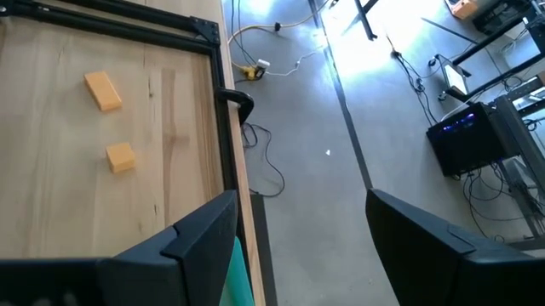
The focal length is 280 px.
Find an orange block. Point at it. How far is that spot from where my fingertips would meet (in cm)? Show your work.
Where the fingertips would meet: at (304, 200), depth ≈ 10.9 cm
Orange block: at (97, 81), depth ≈ 42.1 cm
Ahead = object depth - fingertip depth = 42.1 - 10.9 = 31.2 cm
Right of the fingertips ≈ -28.9 cm
Down from the fingertips ≈ -13.0 cm
Straight-line distance = sqrt(ahead^2 + right^2 + down^2) = sqrt(31.2^2 + (-28.9)^2 + (-13.0)^2) = 44.5 cm
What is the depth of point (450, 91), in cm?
296.4
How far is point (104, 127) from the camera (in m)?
0.415
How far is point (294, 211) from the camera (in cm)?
152.4
